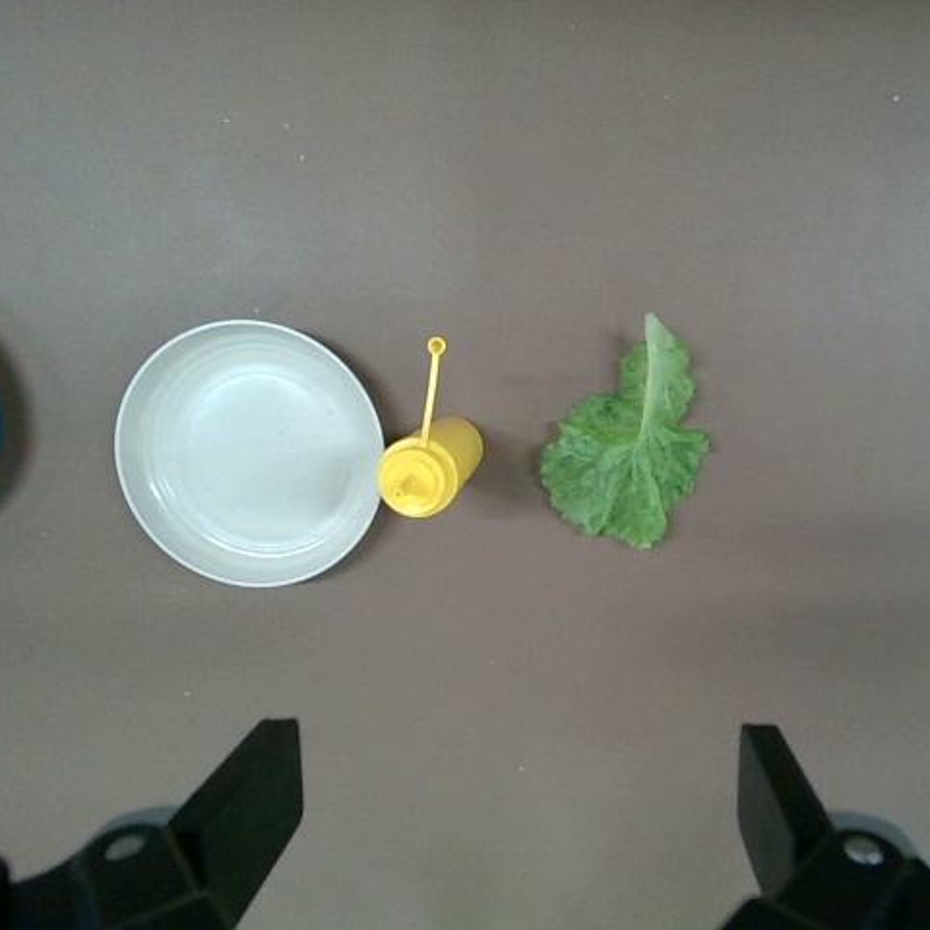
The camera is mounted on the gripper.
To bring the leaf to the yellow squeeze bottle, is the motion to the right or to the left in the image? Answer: left
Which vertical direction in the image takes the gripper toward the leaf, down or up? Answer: up
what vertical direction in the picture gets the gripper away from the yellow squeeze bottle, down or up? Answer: down
